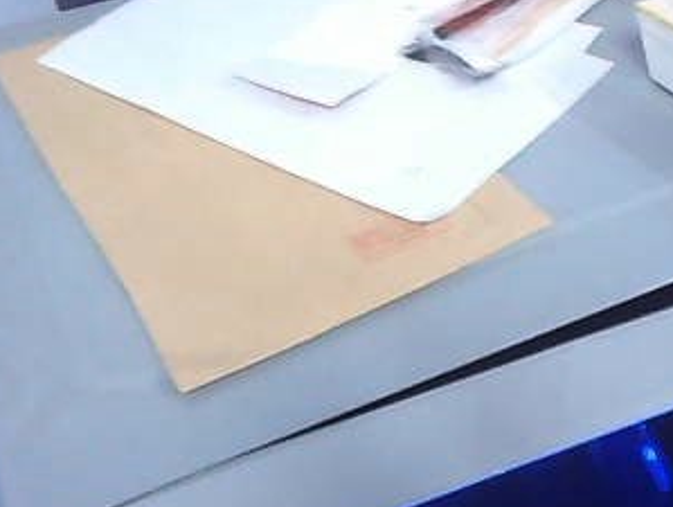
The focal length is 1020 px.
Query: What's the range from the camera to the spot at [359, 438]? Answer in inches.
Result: I'd say 12.0 inches.
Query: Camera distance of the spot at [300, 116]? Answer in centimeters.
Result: Roughly 41.7 centimeters from the viewpoint.
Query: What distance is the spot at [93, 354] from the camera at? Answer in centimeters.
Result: 33.4 centimeters.
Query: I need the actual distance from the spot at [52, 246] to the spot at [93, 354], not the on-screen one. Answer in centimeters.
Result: roughly 5.7 centimeters
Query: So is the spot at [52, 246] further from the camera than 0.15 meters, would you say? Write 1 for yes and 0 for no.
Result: 1
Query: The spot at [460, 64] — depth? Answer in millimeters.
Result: Looks like 434 millimeters.
